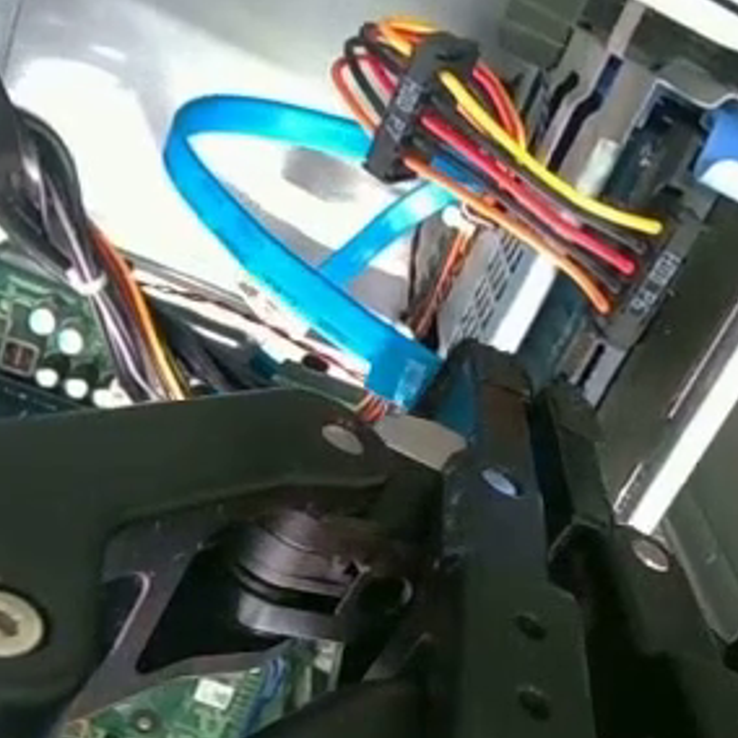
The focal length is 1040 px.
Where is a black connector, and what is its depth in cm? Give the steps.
Position in the image: (443, 53)
Endpoints: (377, 174), (457, 38)
Apparent size = √((457 - 377)² + (174 - 38)²) = 158 px
Physical size ≈ 2.5 cm
Distance = focal length · physical size / apparent size = 1040 · 2.5 / 158 = 16.5 cm
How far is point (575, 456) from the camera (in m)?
0.14
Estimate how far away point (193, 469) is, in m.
0.09
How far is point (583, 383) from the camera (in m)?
0.18
